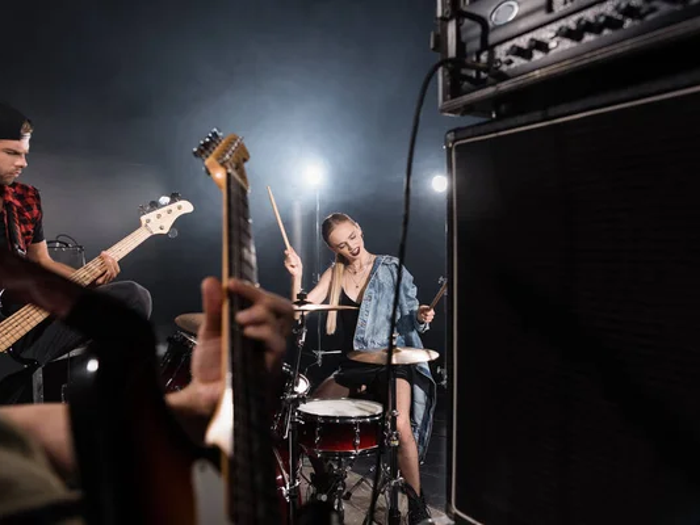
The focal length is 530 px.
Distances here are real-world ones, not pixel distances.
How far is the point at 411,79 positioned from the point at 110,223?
11.4 ft

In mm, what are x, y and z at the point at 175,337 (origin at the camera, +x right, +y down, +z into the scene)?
(-1022, 443, 3131)

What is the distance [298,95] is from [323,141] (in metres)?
0.55

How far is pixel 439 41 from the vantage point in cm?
98

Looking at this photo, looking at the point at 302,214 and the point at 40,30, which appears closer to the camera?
the point at 40,30

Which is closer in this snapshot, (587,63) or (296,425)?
(587,63)

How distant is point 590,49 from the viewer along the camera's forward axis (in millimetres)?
730

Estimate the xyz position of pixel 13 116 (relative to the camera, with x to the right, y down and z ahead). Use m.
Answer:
(-1.77, -0.77, 2.84)

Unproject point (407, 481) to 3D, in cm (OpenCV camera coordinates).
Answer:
(32, 121, 293)

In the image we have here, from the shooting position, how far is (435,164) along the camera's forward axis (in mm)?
5858

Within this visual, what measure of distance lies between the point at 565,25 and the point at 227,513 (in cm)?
77

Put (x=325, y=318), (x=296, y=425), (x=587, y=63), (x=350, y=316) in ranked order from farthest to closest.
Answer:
(x=325, y=318)
(x=350, y=316)
(x=296, y=425)
(x=587, y=63)

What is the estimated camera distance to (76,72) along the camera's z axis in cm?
480

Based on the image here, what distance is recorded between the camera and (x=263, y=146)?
221 inches

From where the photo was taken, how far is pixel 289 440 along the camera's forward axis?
9.24ft

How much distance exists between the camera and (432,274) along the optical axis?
605cm

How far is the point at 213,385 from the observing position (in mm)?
800

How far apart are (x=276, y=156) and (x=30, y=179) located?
227cm

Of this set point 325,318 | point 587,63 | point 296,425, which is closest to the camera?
point 587,63

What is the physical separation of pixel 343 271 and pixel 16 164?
220 cm

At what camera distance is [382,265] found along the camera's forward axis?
391 centimetres

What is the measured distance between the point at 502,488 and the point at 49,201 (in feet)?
15.9

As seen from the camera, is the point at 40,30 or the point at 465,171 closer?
the point at 465,171
